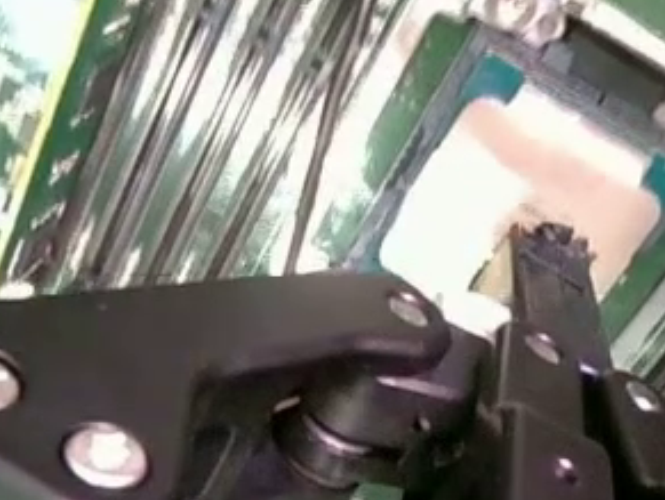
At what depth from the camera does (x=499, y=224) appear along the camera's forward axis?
0.553 feet

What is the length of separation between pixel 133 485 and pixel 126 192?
116 mm

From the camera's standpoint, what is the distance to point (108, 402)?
0.256 feet

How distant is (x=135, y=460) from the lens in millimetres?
73

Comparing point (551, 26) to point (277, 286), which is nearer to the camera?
point (277, 286)

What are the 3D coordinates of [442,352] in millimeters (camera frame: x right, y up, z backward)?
(14, -13, -115)

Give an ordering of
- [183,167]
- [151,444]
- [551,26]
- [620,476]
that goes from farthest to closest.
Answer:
1. [183,167]
2. [551,26]
3. [620,476]
4. [151,444]

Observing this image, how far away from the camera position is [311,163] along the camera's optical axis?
0.175 meters

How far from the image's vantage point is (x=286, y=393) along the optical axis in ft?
0.338

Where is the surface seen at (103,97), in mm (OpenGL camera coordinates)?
(-39, 26, -167)

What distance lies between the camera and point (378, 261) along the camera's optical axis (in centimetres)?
17.9

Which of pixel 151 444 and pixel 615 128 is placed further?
pixel 615 128

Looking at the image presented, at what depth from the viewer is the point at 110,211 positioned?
0.183 meters

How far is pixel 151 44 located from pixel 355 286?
0.075 meters

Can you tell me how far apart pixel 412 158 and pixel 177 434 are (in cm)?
10.3

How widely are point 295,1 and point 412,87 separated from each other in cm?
2.5

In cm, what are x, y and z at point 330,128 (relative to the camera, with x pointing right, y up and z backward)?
(0.0, 2.2, -17.2)

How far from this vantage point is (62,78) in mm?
141

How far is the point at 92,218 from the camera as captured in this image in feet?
0.602

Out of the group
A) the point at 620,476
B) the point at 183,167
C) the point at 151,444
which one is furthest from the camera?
the point at 183,167

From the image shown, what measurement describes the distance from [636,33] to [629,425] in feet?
0.244

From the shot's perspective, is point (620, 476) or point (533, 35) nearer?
point (620, 476)
